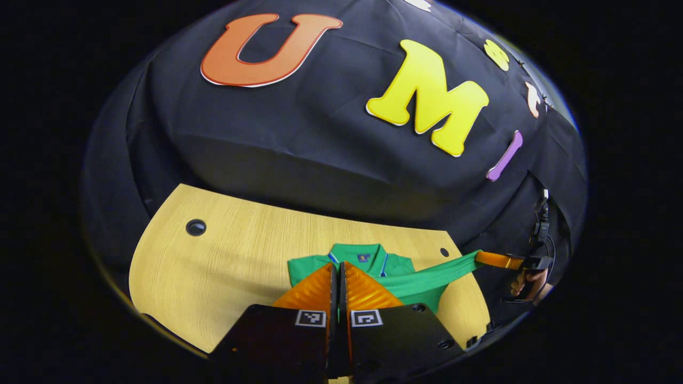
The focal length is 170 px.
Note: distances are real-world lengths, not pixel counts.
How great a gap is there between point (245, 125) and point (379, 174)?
34.5 cm

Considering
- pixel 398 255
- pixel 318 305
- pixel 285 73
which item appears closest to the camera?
pixel 318 305

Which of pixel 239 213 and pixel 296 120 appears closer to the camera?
pixel 296 120

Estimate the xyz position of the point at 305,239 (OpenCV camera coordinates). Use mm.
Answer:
(-83, 119, 389)

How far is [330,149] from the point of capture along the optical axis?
36.8 cm

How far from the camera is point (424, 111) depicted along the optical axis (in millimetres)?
328

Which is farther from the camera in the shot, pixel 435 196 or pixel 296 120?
pixel 435 196

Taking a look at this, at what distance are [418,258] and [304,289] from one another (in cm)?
46.5

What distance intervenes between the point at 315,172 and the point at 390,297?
1.157 feet

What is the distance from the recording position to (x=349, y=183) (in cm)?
42.8

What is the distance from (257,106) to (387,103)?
280 mm

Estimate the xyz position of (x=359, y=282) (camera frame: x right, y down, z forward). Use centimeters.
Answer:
(1.4, 7.0, 10.5)

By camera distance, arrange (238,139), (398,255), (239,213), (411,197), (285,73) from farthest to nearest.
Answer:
1. (411,197)
2. (398,255)
3. (239,213)
4. (238,139)
5. (285,73)

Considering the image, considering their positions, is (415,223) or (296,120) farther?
(415,223)

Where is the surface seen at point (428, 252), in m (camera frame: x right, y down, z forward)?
(0.293, 0.217, 0.486)

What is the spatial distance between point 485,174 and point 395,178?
0.390 metres

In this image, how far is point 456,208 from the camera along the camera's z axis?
1.829 ft

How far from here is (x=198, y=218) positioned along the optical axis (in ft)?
0.964

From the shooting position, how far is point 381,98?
30.9 centimetres

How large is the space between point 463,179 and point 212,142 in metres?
0.744

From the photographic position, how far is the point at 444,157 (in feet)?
1.347

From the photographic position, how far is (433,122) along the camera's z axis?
0.347 meters

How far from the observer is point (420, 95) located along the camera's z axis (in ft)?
0.991
